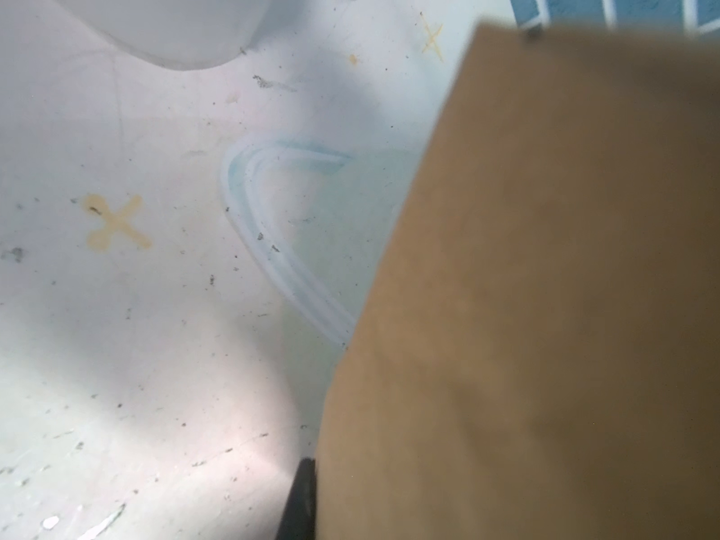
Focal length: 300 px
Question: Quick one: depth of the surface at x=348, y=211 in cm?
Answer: 17.7

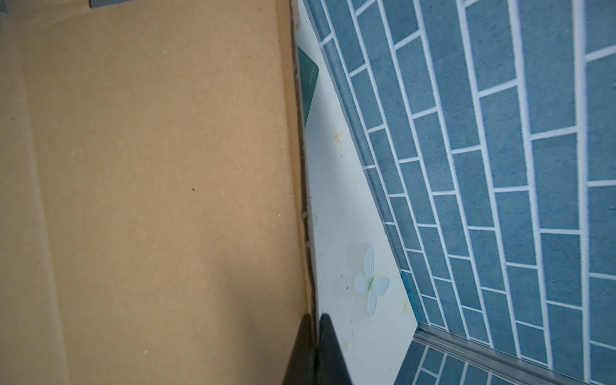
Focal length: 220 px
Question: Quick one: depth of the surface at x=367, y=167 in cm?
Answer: 43.6

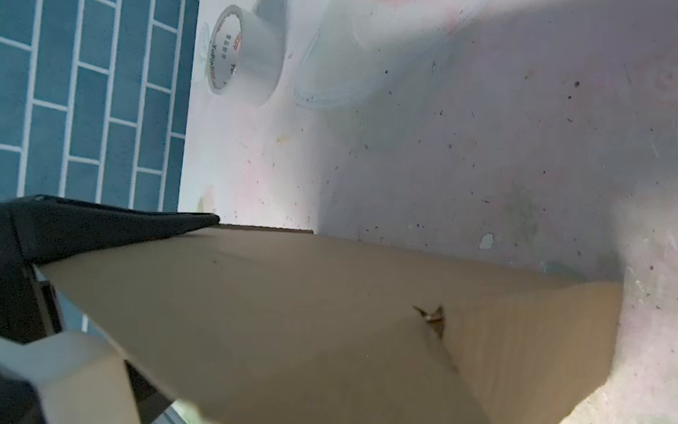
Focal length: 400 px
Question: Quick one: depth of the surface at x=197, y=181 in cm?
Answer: 66.4

